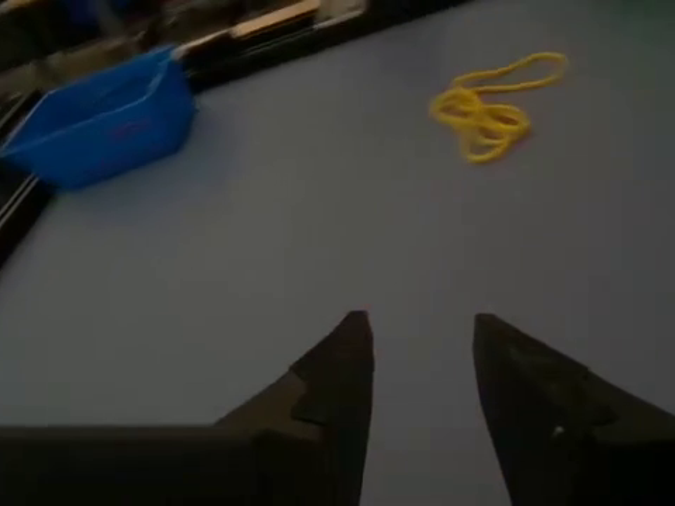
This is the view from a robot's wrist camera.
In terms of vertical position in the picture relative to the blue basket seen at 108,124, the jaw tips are further down.
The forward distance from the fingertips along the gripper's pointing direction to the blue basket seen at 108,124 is 29.0 cm.
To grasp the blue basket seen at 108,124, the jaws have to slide left.
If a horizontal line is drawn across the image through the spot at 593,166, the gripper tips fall below it.
